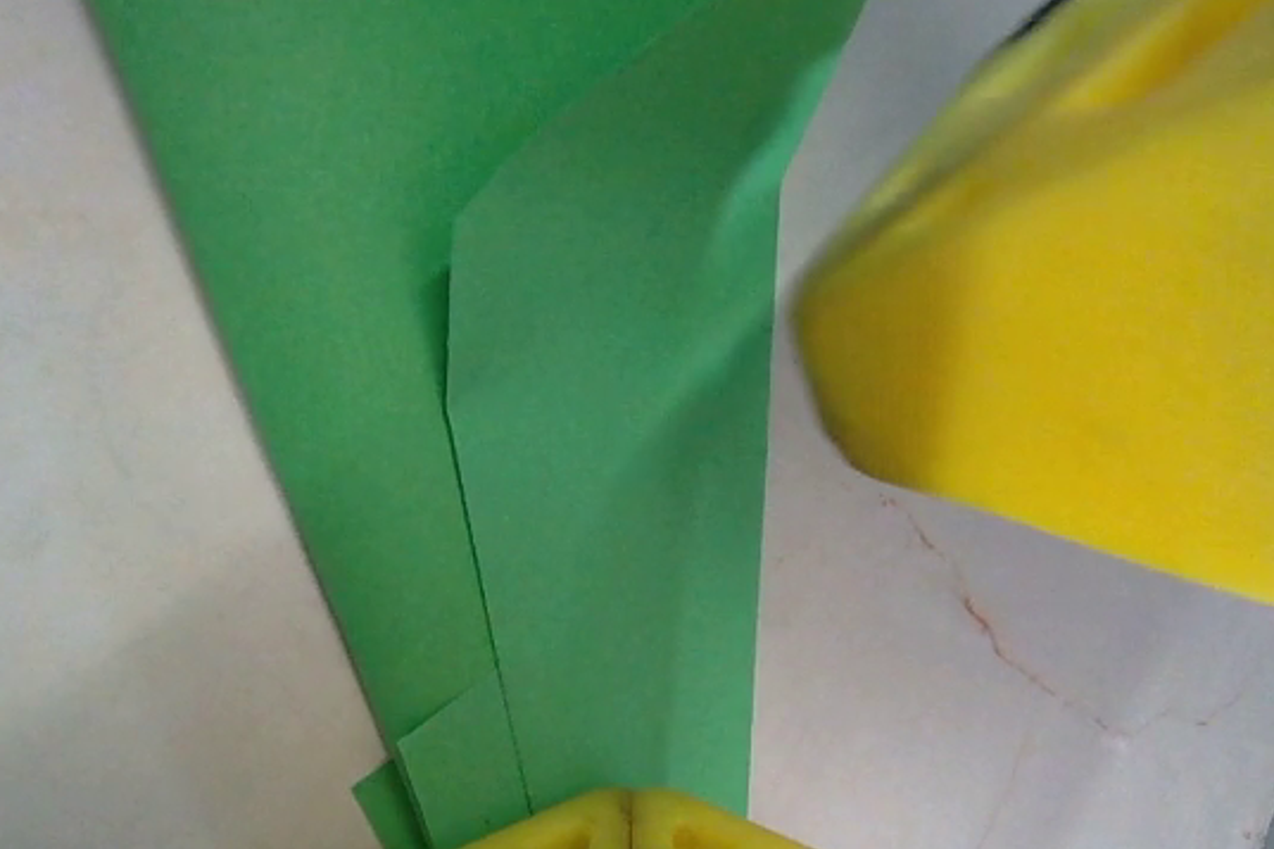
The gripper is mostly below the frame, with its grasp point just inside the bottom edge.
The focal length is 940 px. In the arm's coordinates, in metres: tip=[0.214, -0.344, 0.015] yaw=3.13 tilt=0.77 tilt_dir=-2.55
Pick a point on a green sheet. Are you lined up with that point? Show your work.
Green sheet: at (336, 86)
Where the gripper would land if lowered straight down: (615, 836)
Offset right in the picture ≈ -0.028 m
Offset up in the picture ≈ 0.069 m
Picture right, in the arm's axes = (cos(yaw), sin(yaw)) = (cos(3.13), sin(3.13)) = (-1.000, 0.012)
Picture up, in the arm's axes = (-sin(yaw), cos(yaw)) = (-0.012, -1.000)
Move = offset right × picture right + offset up × picture up = -0.028 × (-1.000, 0.012) + 0.069 × (-0.012, -1.000) = (0.027, -0.069) m
New position = tip + move = (0.214, -0.344) + (0.027, -0.069) = (0.241, -0.413) m
Distance to move = √(0.027² + (-0.069)²) = 0.074 m
Lined up (within 0.02 m)? 0.074 ≥ 0.02, so no
